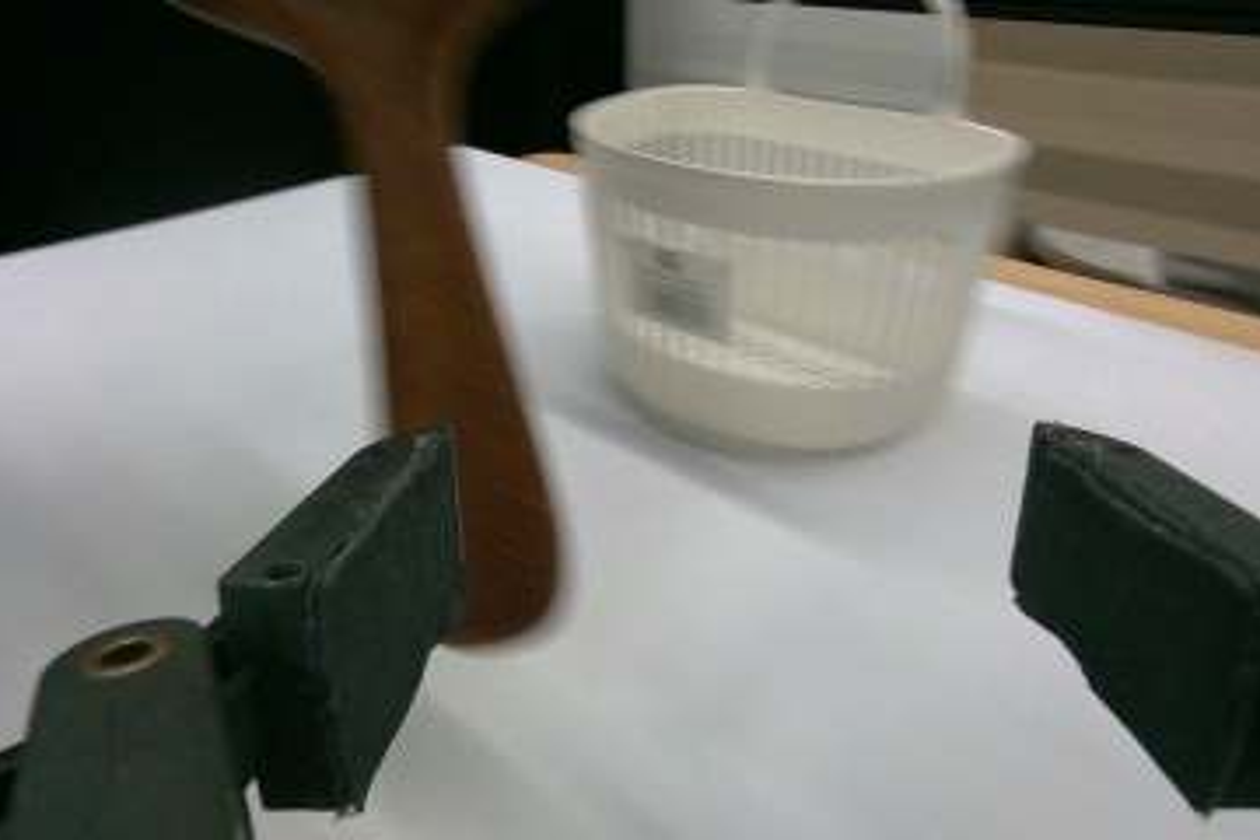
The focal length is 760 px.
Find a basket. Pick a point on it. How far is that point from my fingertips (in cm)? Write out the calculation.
Where the fingertips would meet: pixel (734, 463), depth ≈ 11.2 cm
Basket: pixel (796, 215), depth ≈ 22.3 cm
Ahead = object depth − fingertip depth = 22.3 − 11.2 = 11.1 cm
Right of the fingertips ≈ 2.7 cm
Down from the fingertips ≈ -6.6 cm
Distance = √(ahead² + right² + down²) = √(11.1² + 2.7² + (-6.6)²) = 13.2 cm
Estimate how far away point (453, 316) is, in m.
0.144
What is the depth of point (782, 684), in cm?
19.5
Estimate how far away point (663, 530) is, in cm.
24.5
